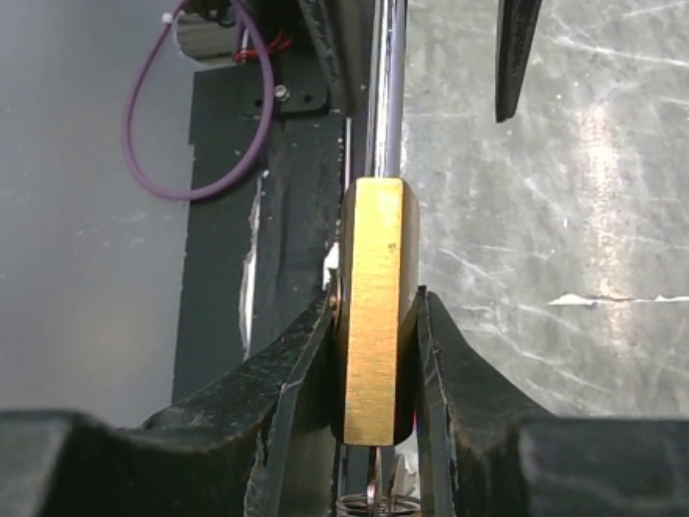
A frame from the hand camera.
Between the point at x=242, y=336 and the point at x=161, y=67, the one lying at greater depth is the point at x=161, y=67.
The depth of the point at x=367, y=313 is 107mm.
The distance between the lens and the point at x=380, y=88 is 126mm.
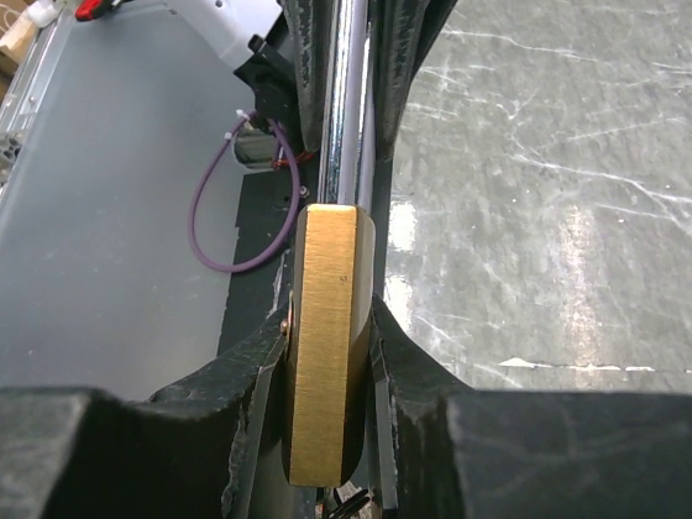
Between the point at x=323, y=261 and the point at x=580, y=344, the one lying at greater depth is the point at x=580, y=344.
The depth of the point at x=538, y=426 is 32mm.
The distance between the lens and the point at x=216, y=480 is 62mm.
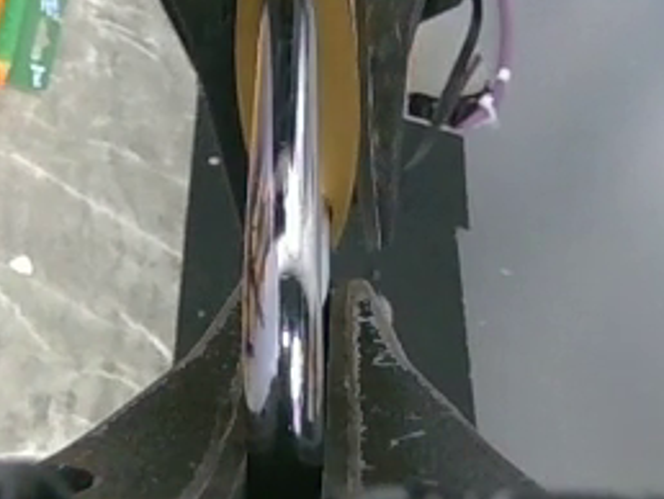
Between the point at x=467, y=477 and the point at x=70, y=47, the one lying at greater depth is the point at x=70, y=47.
The depth of the point at x=240, y=441 is 90mm.
The distance between the lens and the point at x=485, y=343 is 534mm.
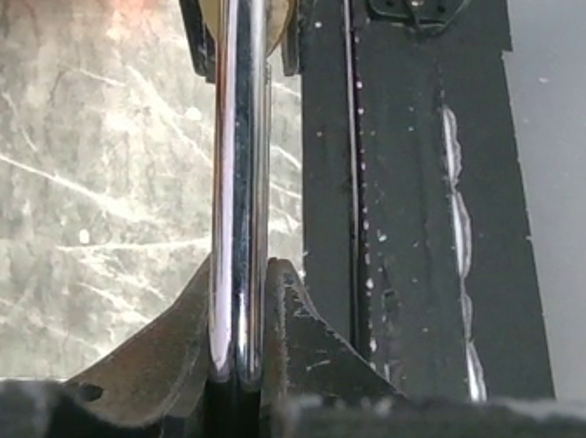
Between the point at x=54, y=358 and the point at x=465, y=275, the one lying at greater depth is the point at x=465, y=275.
The depth of the point at x=28, y=47 is 437mm.
The distance between the lens and the point at x=332, y=11 is 497mm.
